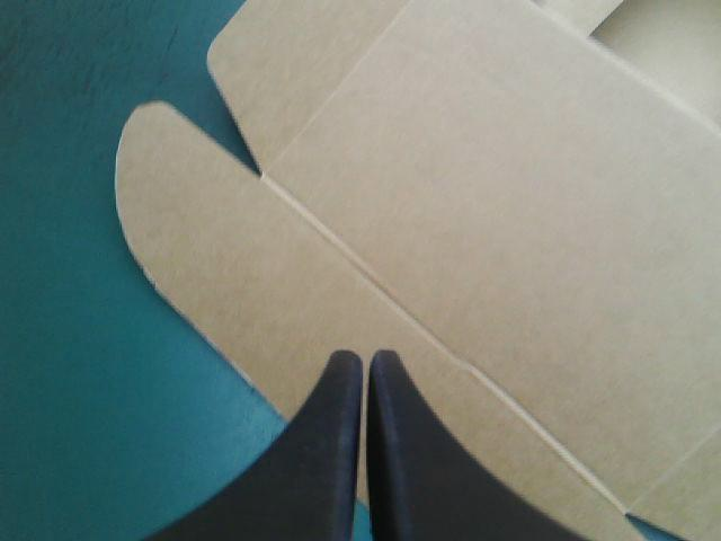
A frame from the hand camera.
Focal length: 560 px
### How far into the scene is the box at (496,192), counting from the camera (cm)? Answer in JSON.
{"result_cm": 35.7}

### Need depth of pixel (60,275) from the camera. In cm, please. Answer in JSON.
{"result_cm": 35.6}

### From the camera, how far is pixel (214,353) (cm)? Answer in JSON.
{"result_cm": 34.2}

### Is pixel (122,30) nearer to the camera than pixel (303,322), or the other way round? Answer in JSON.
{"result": "pixel (303,322)"}

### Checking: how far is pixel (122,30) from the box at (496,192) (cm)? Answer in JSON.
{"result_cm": 29.6}

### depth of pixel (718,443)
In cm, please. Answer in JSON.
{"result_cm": 32.0}

